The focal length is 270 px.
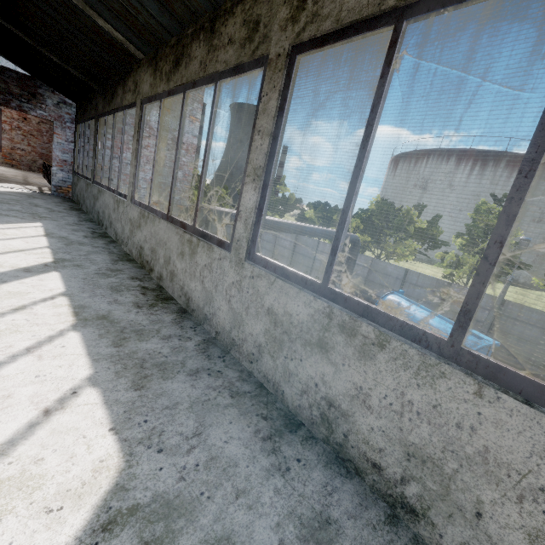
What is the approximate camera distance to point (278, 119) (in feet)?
6.42

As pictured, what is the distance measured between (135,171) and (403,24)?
409 cm

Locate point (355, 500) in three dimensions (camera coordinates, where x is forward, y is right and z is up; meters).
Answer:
(1.34, 0.41, -1.12)

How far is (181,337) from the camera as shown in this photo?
7.87ft

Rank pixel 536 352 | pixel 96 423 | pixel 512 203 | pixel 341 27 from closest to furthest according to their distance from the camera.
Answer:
pixel 512 203 → pixel 96 423 → pixel 341 27 → pixel 536 352

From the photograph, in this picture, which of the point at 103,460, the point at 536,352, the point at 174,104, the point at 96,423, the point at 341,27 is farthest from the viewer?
the point at 536,352

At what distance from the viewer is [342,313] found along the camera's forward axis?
60.7 inches

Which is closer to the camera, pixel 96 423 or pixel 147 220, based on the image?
pixel 96 423

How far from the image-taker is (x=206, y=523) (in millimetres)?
1106

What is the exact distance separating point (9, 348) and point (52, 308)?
0.64 metres

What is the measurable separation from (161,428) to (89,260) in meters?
3.16

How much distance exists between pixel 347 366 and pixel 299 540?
30.1 inches

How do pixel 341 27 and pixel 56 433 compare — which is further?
pixel 341 27

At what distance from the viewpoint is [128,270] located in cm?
372

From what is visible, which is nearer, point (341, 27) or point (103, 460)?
point (103, 460)

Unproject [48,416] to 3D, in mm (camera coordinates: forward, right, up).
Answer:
(1395, -1148, -739)

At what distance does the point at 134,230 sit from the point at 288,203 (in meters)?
31.8

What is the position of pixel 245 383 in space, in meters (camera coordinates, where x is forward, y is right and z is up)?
(2.00, -0.20, -0.81)

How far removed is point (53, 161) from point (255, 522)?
435 inches

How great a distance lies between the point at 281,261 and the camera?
30.1 meters

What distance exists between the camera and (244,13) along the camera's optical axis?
221 cm

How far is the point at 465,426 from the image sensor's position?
112 centimetres

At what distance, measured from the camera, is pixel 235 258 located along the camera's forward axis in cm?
230
